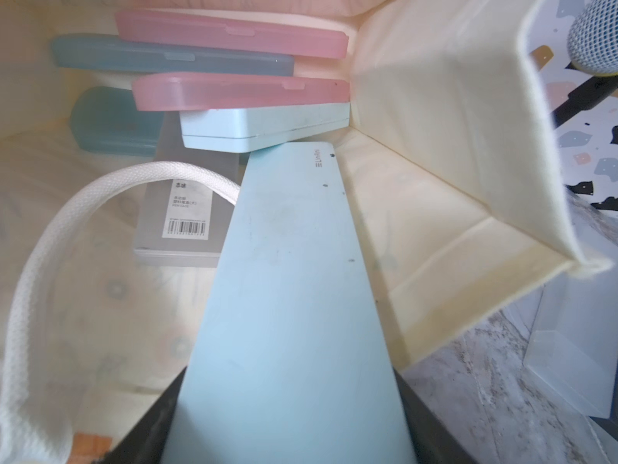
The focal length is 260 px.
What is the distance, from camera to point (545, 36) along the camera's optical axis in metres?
0.367

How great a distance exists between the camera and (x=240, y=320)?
0.289 ft

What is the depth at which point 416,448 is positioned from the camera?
0.224ft

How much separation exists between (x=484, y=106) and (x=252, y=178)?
11.2cm

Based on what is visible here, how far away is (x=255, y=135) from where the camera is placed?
0.516 feet

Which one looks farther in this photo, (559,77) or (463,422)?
(559,77)

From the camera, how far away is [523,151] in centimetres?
7.4

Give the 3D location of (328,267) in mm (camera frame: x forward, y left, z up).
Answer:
(110, -7, -14)

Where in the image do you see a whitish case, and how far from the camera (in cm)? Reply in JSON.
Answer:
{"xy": [264, 129], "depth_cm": 16.3}

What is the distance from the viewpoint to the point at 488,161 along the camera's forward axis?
89mm

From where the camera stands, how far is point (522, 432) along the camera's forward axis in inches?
10.86

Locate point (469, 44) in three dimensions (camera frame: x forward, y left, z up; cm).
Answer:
(8.3, -4.9, 5.3)

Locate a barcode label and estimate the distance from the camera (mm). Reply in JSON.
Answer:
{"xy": [184, 217], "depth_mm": 167}

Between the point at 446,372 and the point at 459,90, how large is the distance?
273 millimetres

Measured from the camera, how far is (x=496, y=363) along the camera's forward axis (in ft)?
0.970

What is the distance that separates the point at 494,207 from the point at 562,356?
344 millimetres

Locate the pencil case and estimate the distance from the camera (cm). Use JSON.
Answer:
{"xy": [284, 261], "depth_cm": 11.1}

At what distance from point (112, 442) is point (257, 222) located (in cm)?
13.0

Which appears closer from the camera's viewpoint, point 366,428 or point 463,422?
point 366,428

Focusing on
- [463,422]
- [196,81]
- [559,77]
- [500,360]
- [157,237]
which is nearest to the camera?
[196,81]

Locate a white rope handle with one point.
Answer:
[43,261]
